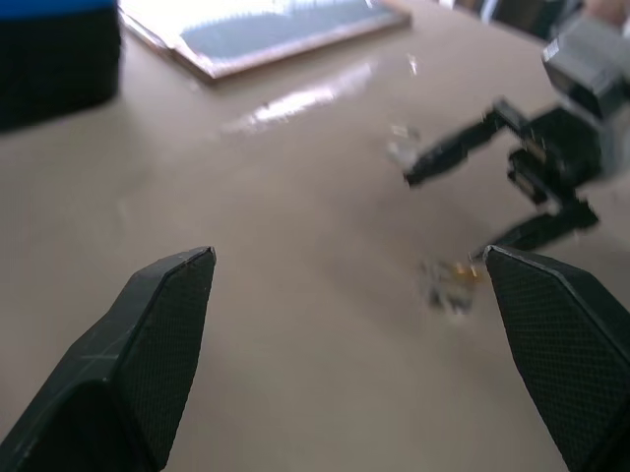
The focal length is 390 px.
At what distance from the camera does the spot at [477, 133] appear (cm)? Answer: 29.0 cm.
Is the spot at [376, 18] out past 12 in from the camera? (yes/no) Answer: Yes.
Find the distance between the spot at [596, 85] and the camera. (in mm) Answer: 205 mm.
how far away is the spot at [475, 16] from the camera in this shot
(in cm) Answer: 64.8 cm.
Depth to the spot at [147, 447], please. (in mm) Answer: 62 mm.
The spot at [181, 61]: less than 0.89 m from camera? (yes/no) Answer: Yes.
